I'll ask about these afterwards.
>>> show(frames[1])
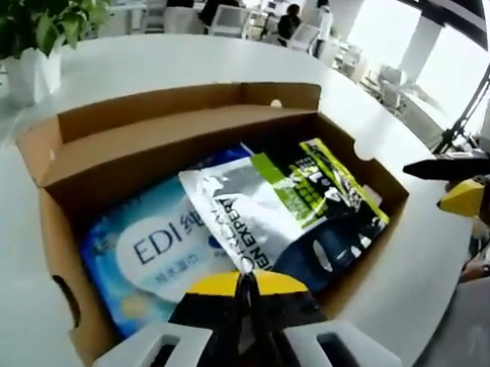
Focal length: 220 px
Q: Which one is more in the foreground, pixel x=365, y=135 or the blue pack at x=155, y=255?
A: The blue pack at x=155, y=255.
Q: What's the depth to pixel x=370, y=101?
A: Roughly 71.0 cm.
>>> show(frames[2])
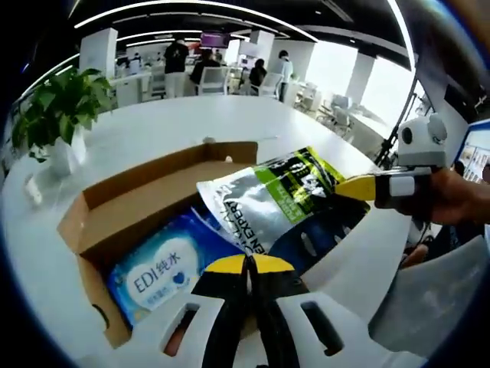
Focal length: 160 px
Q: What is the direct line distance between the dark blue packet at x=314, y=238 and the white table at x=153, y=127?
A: Roughly 59.5 cm.
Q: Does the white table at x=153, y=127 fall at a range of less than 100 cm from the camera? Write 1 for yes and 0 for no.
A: 1
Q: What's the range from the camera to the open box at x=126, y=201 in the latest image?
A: Roughly 20.7 cm.
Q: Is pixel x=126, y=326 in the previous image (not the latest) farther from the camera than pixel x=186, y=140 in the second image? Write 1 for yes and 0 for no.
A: 0
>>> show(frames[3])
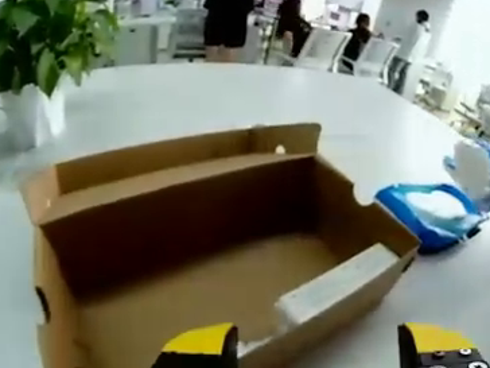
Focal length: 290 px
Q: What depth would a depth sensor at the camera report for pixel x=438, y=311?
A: Roughly 23.6 cm.
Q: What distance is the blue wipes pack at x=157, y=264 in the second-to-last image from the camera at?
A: Roughly 14.8 cm.
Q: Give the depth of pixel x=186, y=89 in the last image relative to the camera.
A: Roughly 72.8 cm.
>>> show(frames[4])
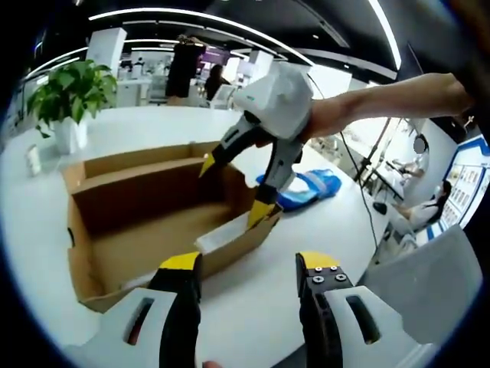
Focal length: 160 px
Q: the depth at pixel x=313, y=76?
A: Roughly 425.1 cm.
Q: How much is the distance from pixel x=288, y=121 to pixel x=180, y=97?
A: Roughly 276.8 cm.
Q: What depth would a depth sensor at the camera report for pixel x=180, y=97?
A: Roughly 224.2 cm.
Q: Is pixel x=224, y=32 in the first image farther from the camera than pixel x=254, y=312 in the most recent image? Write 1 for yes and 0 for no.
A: 1
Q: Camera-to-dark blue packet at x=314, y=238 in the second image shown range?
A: Roughly 14.1 cm.
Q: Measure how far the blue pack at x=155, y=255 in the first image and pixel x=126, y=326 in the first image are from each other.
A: Roughly 5.7 cm.
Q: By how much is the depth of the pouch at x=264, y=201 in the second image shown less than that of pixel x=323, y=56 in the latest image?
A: 323.0 cm.
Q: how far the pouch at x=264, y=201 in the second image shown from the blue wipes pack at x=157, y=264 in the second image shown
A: Roughly 14.4 cm.
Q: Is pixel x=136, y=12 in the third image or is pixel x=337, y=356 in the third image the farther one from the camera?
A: Pixel x=136, y=12 in the third image.
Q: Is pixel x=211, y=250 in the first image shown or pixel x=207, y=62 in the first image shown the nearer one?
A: Pixel x=211, y=250 in the first image shown.
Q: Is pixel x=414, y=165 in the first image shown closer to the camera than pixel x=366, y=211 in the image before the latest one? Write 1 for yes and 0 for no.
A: 1
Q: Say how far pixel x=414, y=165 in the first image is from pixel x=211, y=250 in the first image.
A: Roughly 23.4 cm.
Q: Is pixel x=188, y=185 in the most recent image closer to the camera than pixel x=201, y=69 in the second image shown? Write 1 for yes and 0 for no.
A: 1
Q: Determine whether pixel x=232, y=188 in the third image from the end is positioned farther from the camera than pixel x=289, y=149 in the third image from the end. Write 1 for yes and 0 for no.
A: 0
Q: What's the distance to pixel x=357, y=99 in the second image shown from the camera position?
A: Roughly 349.9 cm.
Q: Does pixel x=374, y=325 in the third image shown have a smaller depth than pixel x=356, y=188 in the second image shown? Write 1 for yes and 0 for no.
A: 0
